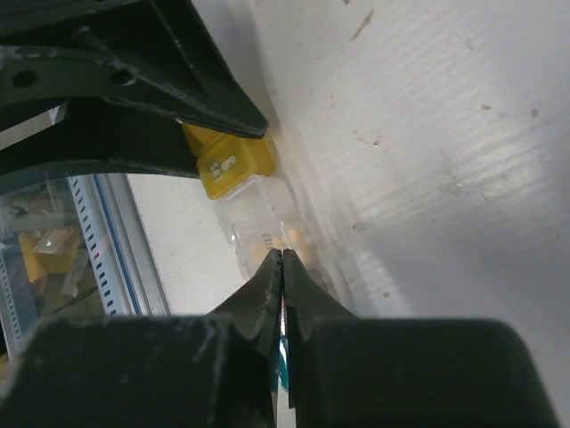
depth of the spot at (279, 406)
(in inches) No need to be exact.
Approximately 9 inches
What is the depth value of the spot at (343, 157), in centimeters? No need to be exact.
Approximately 18 centimeters
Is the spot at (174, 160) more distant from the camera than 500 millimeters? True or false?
False
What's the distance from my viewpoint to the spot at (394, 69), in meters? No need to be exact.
Approximately 0.16 meters
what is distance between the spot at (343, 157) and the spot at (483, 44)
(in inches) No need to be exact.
Approximately 3 inches
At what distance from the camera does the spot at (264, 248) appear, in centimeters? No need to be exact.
Approximately 19 centimeters
